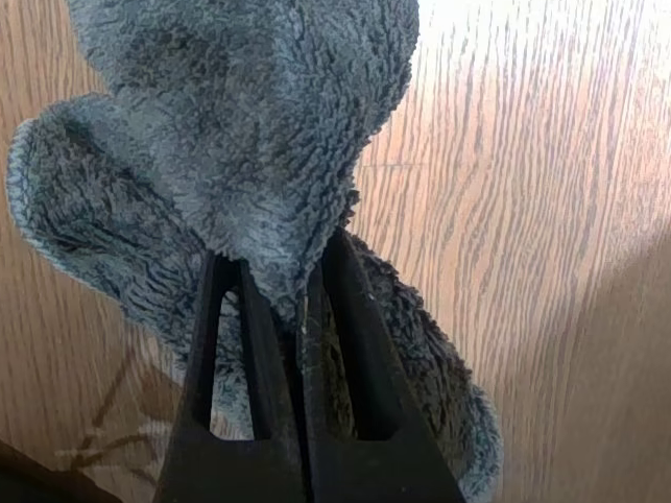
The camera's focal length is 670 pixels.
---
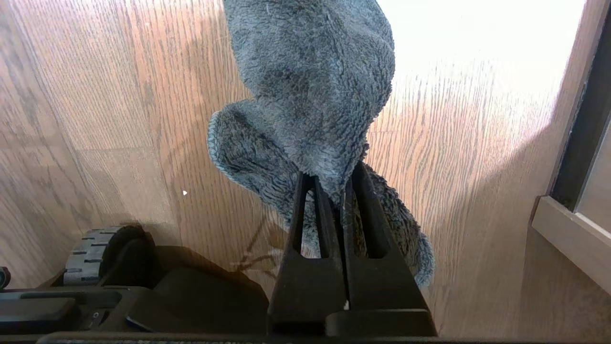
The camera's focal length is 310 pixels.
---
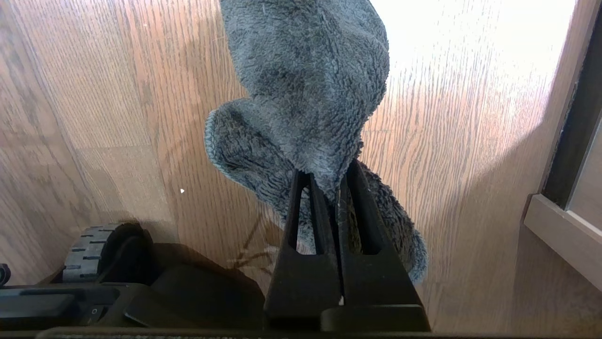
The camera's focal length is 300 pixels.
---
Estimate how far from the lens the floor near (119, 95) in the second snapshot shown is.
44.4cm
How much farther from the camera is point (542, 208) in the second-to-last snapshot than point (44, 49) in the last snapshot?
7.4cm
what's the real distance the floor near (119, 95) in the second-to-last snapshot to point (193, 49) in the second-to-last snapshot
13.2cm
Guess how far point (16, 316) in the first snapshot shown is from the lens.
47.6cm
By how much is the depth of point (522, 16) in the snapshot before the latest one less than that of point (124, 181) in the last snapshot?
10.0cm
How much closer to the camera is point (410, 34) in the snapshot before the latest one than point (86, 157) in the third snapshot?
7.5cm
